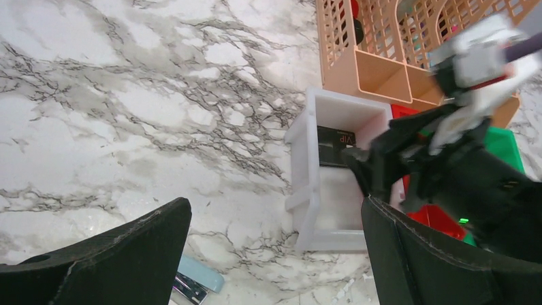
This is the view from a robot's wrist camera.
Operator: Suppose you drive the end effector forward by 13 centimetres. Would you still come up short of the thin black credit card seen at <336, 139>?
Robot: yes
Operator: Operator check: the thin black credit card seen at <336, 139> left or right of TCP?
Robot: right
